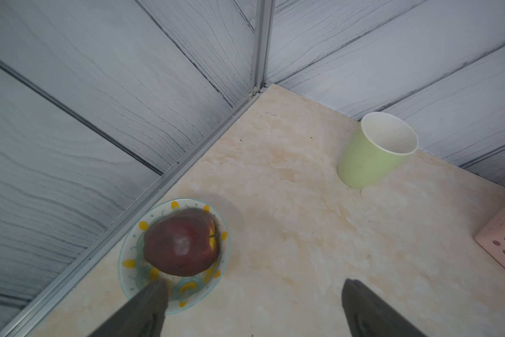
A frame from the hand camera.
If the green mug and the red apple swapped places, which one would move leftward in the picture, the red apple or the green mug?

The green mug.

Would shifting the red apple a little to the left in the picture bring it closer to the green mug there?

No.

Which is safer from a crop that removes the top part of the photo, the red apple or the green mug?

The red apple.

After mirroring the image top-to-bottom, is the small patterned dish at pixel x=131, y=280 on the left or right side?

Left.

